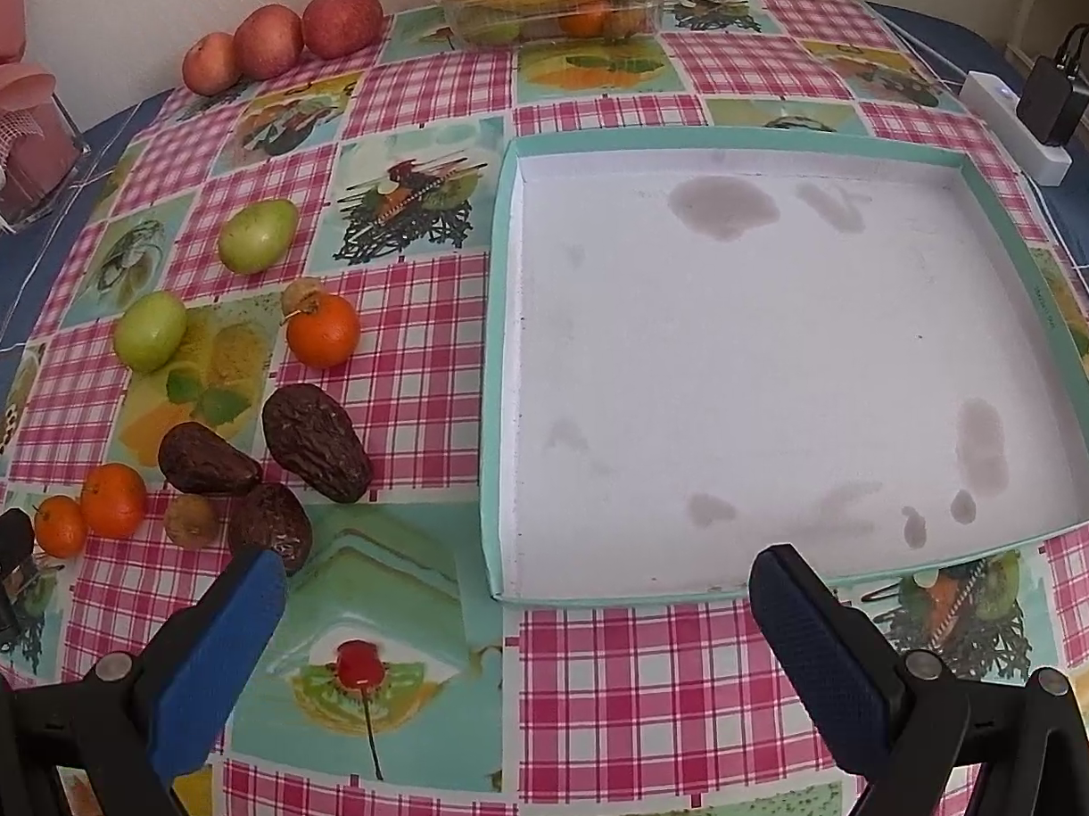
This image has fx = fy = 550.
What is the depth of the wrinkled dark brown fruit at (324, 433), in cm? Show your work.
Physical span ≈ 3.4 cm
Edges: (296, 475), (342, 407)
Apparent span = √((342 - 296)² + (475 - 407)²) = 82 px
Depth = focal length × physical span / apparent span = 550 × 3.4 / 82 = 22.8 cm
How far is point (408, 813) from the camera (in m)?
0.152
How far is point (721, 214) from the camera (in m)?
0.263
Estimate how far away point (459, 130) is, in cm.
32.6
